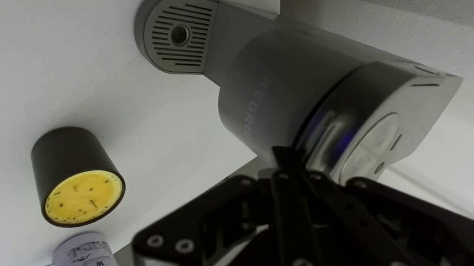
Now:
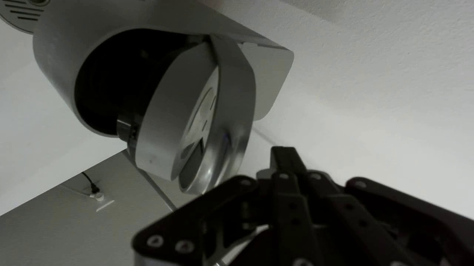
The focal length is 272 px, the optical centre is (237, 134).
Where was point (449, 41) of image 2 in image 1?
out of view
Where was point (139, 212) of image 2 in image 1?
hidden
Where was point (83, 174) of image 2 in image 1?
hidden
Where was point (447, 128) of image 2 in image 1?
out of view
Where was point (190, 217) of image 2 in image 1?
on the gripper
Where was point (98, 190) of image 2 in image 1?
hidden
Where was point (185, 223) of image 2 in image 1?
on the gripper
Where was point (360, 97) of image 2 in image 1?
out of view
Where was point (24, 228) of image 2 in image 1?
hidden
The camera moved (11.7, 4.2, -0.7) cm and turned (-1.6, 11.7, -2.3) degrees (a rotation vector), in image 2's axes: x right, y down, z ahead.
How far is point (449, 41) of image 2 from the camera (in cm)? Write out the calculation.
Same point in image 1: out of view, so can't triangulate
Depth by eye ≈ 40.7 cm
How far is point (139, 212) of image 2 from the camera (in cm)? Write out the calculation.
Same point in image 1: hidden, so can't triangulate
Depth by eye ≈ 100.3 cm
